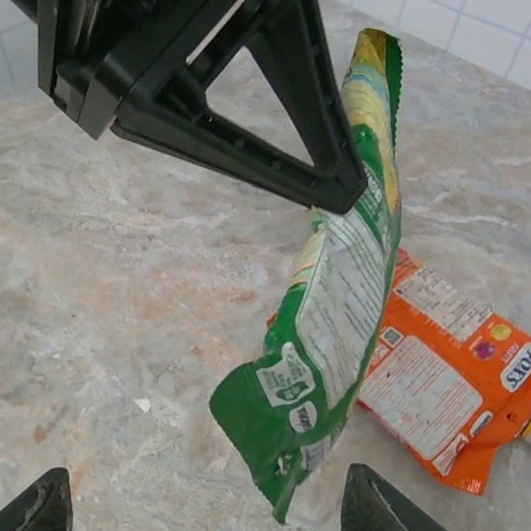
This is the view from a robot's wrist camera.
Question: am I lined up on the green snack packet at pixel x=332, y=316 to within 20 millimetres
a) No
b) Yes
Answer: a

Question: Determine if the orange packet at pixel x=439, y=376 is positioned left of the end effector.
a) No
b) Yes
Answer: a

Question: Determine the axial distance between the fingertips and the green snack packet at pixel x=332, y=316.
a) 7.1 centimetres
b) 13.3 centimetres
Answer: a

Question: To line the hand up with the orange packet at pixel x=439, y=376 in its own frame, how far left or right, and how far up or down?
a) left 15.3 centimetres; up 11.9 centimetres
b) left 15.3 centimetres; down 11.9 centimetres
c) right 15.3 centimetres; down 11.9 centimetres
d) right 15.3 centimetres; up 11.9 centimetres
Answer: c

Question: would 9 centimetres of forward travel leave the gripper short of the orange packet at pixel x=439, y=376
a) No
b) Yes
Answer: b

